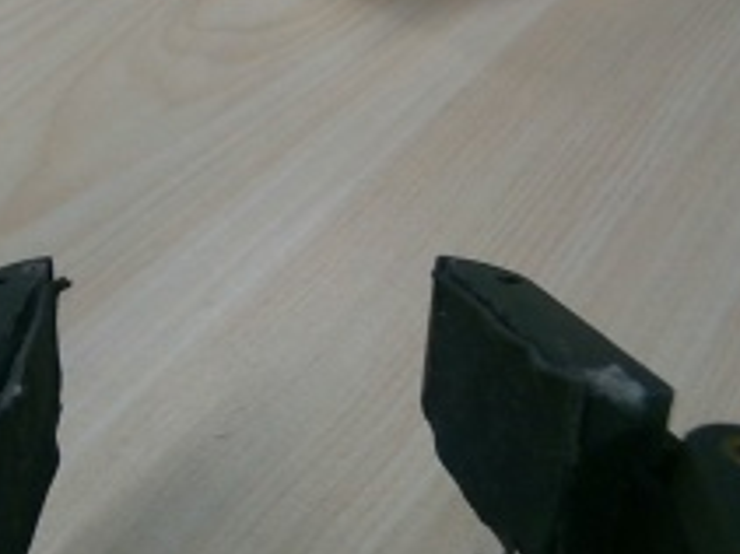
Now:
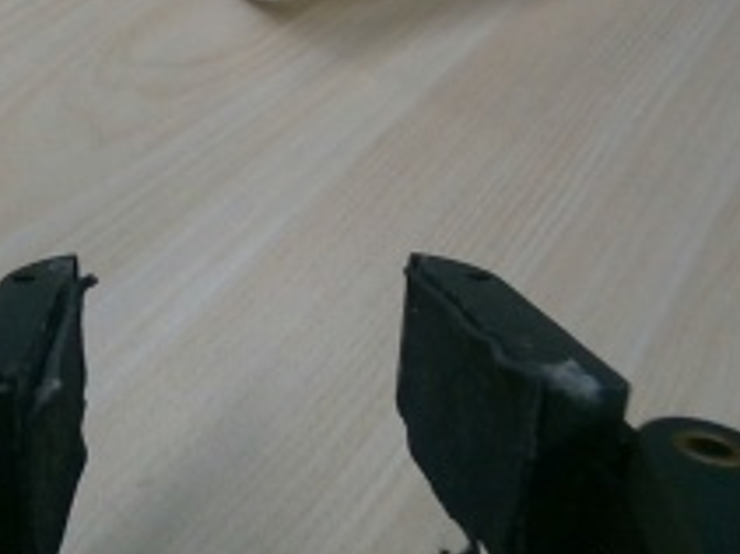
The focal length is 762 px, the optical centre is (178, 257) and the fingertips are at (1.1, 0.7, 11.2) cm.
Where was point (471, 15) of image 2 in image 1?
out of view
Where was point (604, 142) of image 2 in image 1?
[680, 106]
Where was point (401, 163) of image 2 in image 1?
[471, 127]
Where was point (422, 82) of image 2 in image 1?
[491, 46]
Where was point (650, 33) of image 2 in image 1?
out of view
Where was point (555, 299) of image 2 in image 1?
[629, 266]
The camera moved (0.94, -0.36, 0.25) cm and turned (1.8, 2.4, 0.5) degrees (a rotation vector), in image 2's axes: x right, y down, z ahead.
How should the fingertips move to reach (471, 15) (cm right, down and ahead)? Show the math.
Same point in image 1: out of view, so can't triangulate
Depth by eye ≈ 24.4 cm
Right of the camera = (x − centre x) × depth ÷ focal length = (471 − 178) × 24.4 ÷ 762 = 9.4 cm
Down from the camera = (y − centre y) × depth ÷ focal length = (15 − 257) × 24.4 ÷ 762 = -7.7 cm
From the fingertips = (right, down, depth) − fingertips = (9.4, -7.7, 24.4) − (1.1, 0.7, 11.2) = (8.3, -8.4, 13.2) cm
Between the fingers? no
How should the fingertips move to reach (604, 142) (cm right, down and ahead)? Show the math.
Same point in image 1: (680, 106)
Lens distortion: small
Without the rotation = (680, 106) rotated by (-1.8, -2.4, -0.5) degrees = (632, 130)
Parallax in x = 632 − 604 = 28 px
Pixels from centre = 632 − 178 = 454 px
Depth = (focal length × move right − pixels from centre × move ahead) ÷ parallax = (762 × 0.94 − 454 × 0.25) ÷ 28 = (716.28 − 113.5) ÷ 28 = 602.78 ÷ 28 = 21.5 cm
Right of the camera = (x − centre x) × depth ÷ focal length = (604 − 178) × 21.5 ÷ 762 = 12.0 cm
Down from the camera = (y − centre y) × depth ÷ focal length = (142 − 257) × 21.5 ÷ 762 = -3.2 cm
From the fingertips = (right, down, depth) − fingertips = (12.0, -3.2, 21.5) − (1.1, 0.7, 11.2) = (10.9, -3.9, 10.3) cm
Between the fingers? no
